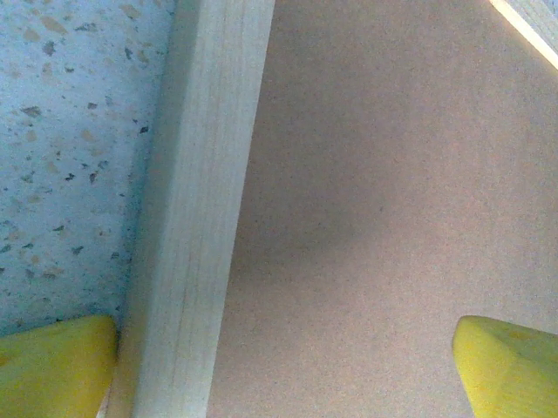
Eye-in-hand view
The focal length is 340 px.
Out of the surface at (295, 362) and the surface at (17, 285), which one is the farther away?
the surface at (295, 362)

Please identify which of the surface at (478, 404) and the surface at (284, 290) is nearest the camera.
the surface at (478, 404)

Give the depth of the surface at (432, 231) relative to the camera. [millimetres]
169 mm

